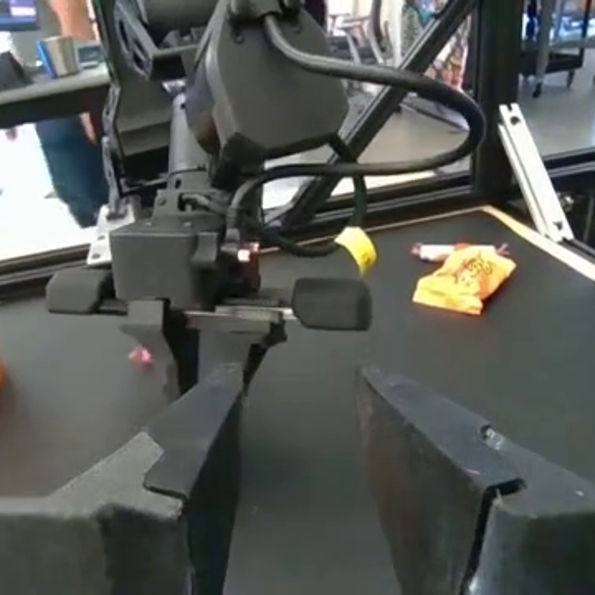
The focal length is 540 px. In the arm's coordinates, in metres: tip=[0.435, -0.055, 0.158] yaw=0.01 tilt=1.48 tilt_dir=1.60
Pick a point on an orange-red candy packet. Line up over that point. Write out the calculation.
Orange-red candy packet: at (455, 290)
Going straight down, the gripper lands: below the image
Error right in the image ≈ 0.130 m
Error up in the image ≈ 0.295 m
Image right, in the arm's axes = (cos(yaw), sin(yaw)) = (cos(0.01), sin(0.01)) = (1.000, 0.010)
Image up, in the arm's axes = (-sin(yaw), cos(yaw)) = (-0.010, 1.000)
Move = error right × image right + error up × image up = 0.130 × (1.000, 0.010) + 0.295 × (-0.010, 1.000) = (0.127, 0.296) m
New position = tip + move = (0.435, -0.055) + (0.127, 0.296) = (0.562, 0.241) m
Length of the move = √(0.127² + 0.296²) = 0.322 m
Lined up already (within 0.02 m)? 0.322 ≥ 0.02, so no
